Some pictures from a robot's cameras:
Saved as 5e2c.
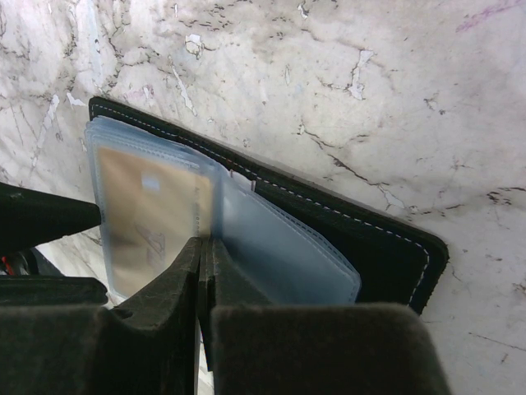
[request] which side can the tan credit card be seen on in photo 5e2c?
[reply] Left
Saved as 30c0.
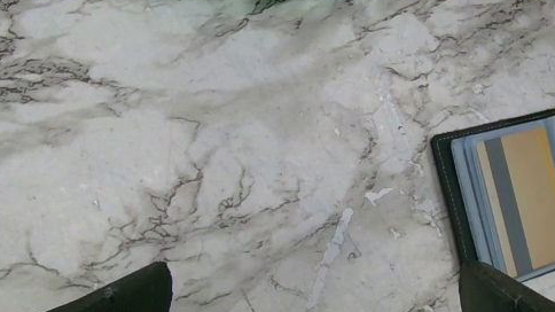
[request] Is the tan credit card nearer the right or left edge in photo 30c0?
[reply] Right
